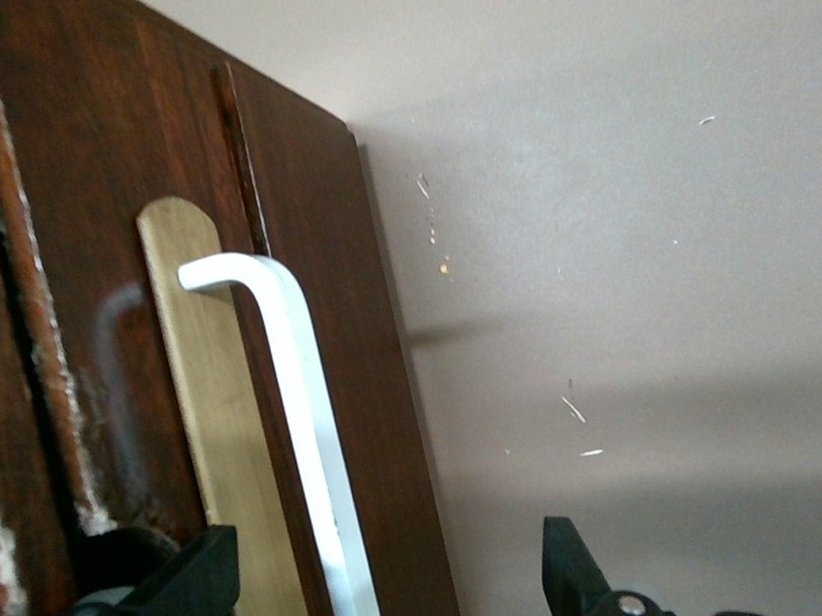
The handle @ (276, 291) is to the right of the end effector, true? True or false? False.
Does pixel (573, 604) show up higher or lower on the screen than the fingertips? In the photo, pixel (573, 604) appears lower than the fingertips.
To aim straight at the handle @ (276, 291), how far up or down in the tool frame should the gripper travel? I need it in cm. Offset is 7.4 centimeters up.
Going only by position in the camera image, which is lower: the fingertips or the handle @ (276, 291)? The fingertips are lower in the camera image.
